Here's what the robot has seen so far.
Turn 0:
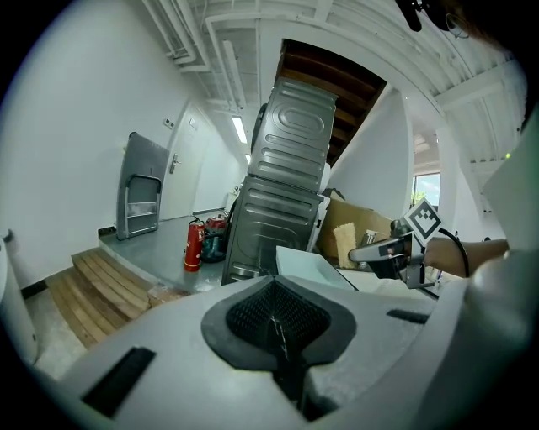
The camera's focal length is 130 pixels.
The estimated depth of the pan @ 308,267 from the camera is 0.38 metres.
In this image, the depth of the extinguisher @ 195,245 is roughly 0.93 metres.
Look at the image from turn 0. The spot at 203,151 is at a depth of 2.45 metres.
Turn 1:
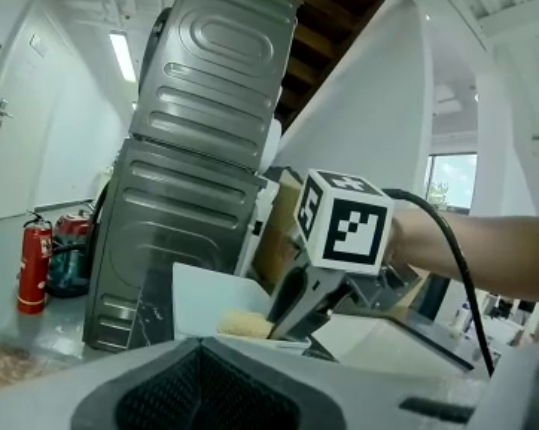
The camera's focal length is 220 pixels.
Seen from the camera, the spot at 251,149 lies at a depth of 0.81 metres.
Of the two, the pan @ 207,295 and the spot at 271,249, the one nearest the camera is the pan @ 207,295.
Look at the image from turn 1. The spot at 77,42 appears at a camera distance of 1.72 metres.
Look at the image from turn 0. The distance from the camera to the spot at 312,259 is 0.41 metres.
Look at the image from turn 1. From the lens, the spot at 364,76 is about 1.66 metres away.
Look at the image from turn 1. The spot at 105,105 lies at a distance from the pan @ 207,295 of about 4.36 metres.
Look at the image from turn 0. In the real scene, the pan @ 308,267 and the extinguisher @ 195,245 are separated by 0.92 metres, point to point.
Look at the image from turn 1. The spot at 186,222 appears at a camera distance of 0.73 metres.
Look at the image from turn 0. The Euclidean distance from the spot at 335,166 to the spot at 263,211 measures 2.19 metres.
